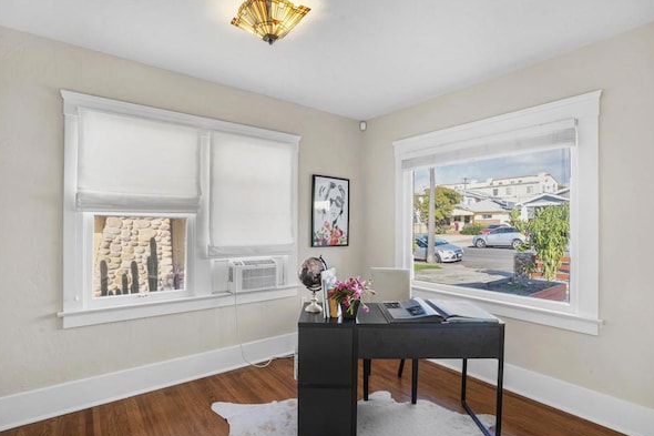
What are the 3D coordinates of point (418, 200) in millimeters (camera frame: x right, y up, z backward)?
(1012, 195, -3869)

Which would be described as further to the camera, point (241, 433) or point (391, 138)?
point (391, 138)

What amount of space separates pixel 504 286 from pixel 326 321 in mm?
1872

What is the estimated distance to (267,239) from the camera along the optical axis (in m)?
3.50

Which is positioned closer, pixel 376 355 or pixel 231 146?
pixel 376 355

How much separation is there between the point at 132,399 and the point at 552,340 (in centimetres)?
326

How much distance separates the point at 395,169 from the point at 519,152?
1337 millimetres

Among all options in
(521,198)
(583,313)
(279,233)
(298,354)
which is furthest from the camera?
(279,233)

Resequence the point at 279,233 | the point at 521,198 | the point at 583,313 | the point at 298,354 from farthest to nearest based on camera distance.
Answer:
the point at 279,233
the point at 521,198
the point at 583,313
the point at 298,354

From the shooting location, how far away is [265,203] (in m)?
3.50

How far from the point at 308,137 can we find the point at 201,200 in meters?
1.40

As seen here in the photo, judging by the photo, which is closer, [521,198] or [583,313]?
[583,313]

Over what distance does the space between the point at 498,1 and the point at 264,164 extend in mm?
2293

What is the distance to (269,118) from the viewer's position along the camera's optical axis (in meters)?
3.57

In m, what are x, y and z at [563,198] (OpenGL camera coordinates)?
(1.86, 0.16, -2.74)

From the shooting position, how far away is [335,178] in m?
4.08

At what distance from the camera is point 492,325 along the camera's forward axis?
2.10 meters

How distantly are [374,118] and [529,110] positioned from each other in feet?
5.86

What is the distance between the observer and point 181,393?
2.78 metres

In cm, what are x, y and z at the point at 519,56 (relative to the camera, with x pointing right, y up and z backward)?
(146, 123, -268)

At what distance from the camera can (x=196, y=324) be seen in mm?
3089

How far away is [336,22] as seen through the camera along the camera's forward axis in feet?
7.41

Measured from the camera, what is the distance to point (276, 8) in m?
2.04
